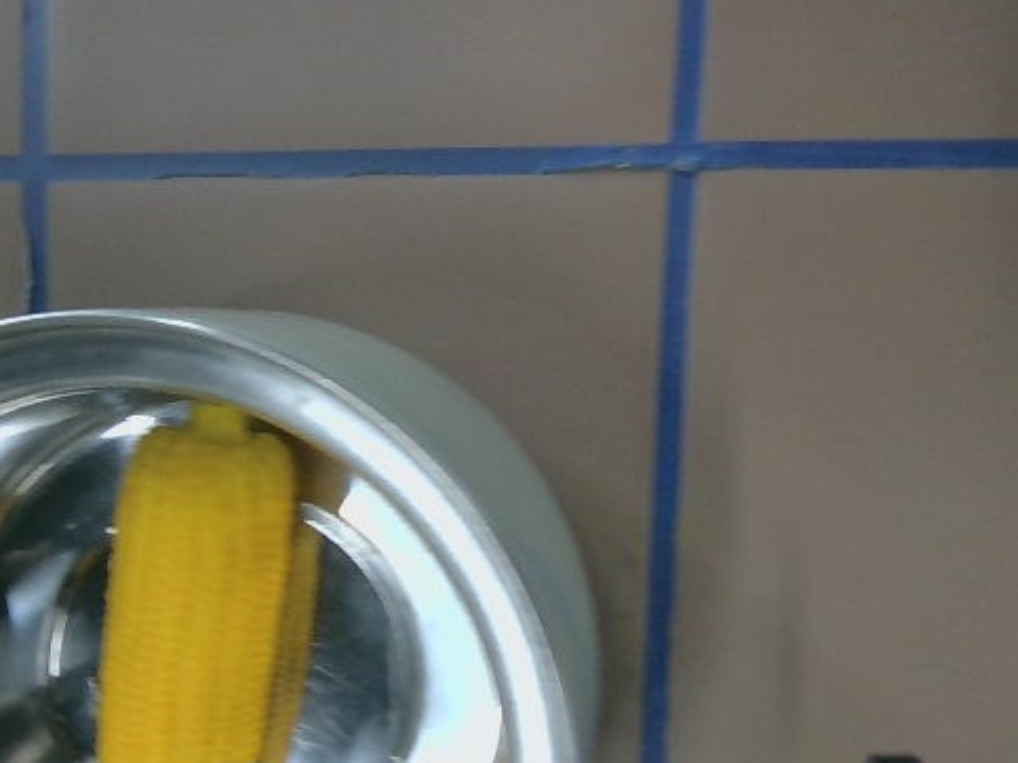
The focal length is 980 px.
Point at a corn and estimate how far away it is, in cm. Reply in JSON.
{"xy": [213, 580], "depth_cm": 27.8}
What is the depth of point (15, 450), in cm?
29.7
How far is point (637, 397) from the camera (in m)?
0.353
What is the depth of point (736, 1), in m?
0.340
